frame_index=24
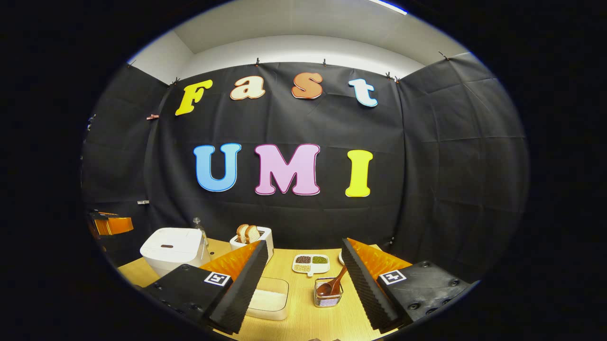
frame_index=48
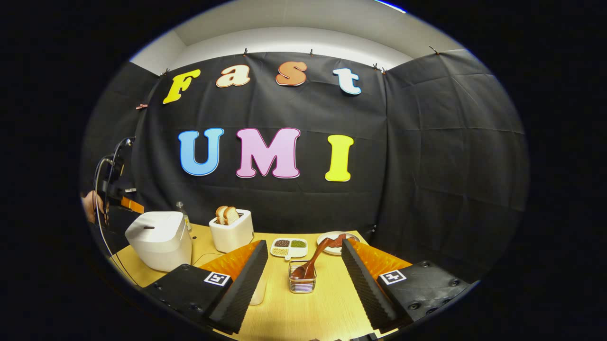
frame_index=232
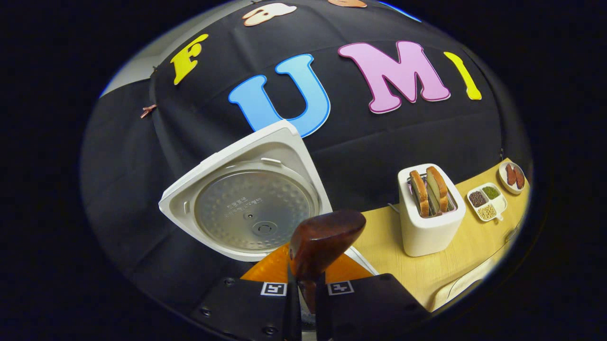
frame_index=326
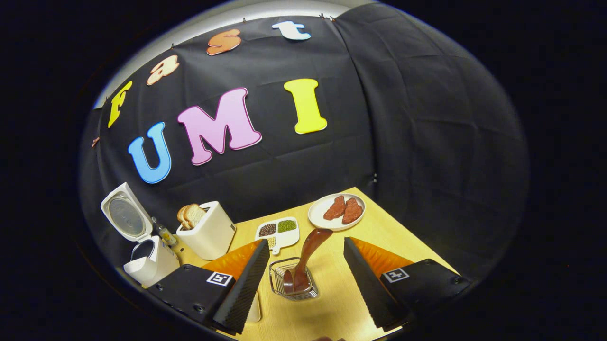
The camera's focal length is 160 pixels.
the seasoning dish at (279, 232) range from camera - 19 inches.
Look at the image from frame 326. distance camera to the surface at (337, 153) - 30 inches.
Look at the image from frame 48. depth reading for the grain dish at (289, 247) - 23 inches.
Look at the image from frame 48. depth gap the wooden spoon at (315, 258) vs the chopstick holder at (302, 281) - 3 inches.
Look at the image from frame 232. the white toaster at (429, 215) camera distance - 8 inches.
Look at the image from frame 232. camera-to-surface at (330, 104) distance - 16 inches.
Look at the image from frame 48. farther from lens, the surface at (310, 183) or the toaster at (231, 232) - The surface at (310, 183).
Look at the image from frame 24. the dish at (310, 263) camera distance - 22 inches.
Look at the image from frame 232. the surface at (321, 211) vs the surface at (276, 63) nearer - The surface at (321, 211).
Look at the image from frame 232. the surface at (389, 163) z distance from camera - 18 inches.
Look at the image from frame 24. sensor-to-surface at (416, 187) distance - 31 inches.
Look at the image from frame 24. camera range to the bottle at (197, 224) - 23 inches.
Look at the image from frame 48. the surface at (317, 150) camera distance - 34 inches.
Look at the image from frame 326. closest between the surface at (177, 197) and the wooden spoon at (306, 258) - The wooden spoon at (306, 258).
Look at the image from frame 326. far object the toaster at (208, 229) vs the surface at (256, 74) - The surface at (256, 74).
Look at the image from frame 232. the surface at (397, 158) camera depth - 17 inches.
